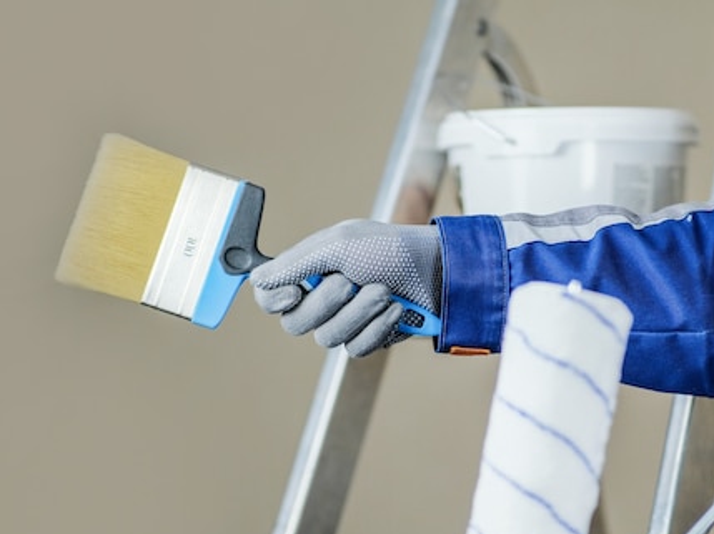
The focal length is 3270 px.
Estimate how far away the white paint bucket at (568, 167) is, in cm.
269.1
